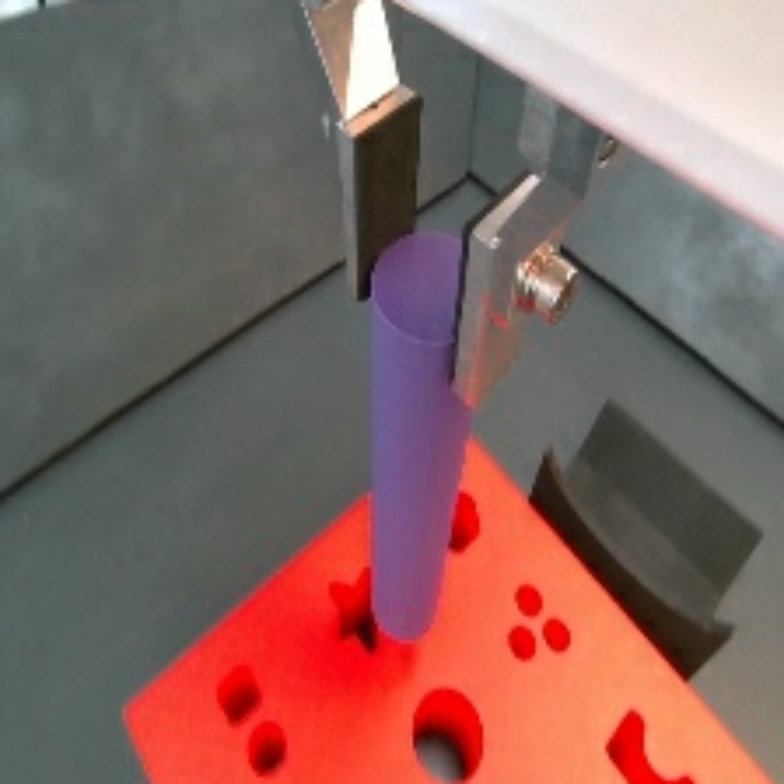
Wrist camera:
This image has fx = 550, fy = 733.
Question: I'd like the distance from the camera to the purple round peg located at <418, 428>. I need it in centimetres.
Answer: Roughly 17.5 centimetres from the viewpoint.

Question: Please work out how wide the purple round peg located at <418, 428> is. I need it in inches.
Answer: Roughly 1.3 inches.

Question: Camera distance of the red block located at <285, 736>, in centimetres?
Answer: About 26.7 centimetres.

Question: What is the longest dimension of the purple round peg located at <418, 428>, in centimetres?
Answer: 16.1 centimetres, roughly.

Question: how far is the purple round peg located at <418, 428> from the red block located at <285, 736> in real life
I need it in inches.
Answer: That's roughly 6.2 inches.

